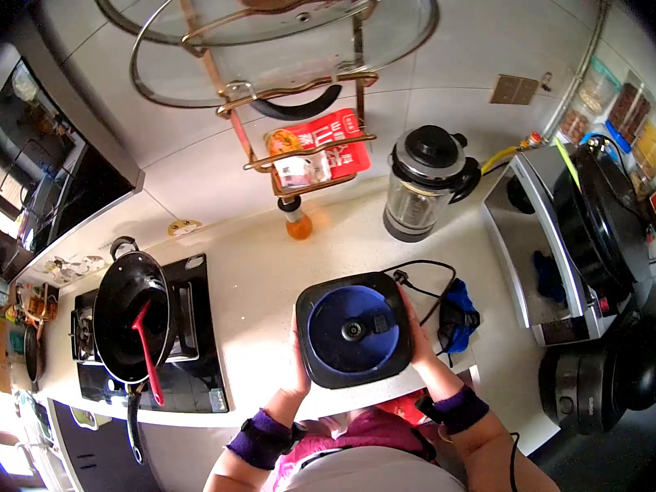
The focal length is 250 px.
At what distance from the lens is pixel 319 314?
1.236 feet

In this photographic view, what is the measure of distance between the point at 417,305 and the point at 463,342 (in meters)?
0.15

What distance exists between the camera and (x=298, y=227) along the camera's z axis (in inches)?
24.27

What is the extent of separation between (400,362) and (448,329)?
0.25m

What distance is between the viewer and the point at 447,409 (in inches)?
12.89

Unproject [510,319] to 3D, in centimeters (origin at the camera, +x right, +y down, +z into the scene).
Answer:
(47.8, 18.9, 51.3)

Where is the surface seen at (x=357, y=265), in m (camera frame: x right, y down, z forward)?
(0.072, 0.047, 0.622)

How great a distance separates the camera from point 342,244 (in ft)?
2.12

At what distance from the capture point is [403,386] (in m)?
0.51

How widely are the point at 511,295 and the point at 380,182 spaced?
48.5 cm

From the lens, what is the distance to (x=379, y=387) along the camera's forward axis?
1.685 feet

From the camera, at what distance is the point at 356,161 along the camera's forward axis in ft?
1.47

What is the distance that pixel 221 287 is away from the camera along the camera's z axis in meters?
0.63

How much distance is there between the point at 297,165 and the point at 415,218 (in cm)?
33.9

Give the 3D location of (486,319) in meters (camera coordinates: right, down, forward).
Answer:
(0.411, 0.188, 0.542)

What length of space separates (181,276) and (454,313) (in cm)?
77.0

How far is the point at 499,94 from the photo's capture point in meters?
0.42
